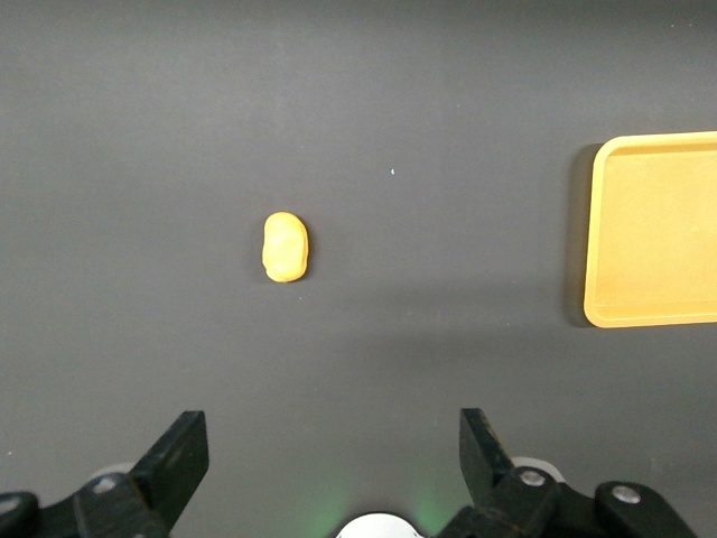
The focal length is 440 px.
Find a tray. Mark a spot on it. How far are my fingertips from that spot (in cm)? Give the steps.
Where the fingertips would meet: at (334, 438), depth ≈ 16.4 cm
Tray: at (651, 275), depth ≈ 62.3 cm
Forward = object depth - fingertip depth = 62.3 - 16.4 = 45.9 cm
Right of the fingertips ≈ 42.9 cm
Down from the fingertips ≈ -6.0 cm
Straight-line distance = √(forward² + right² + down²) = √(45.9² + 42.9² + (-6.0)²) = 63.1 cm
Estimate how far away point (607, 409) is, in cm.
67.6
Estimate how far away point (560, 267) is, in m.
0.623
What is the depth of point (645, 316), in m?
0.610
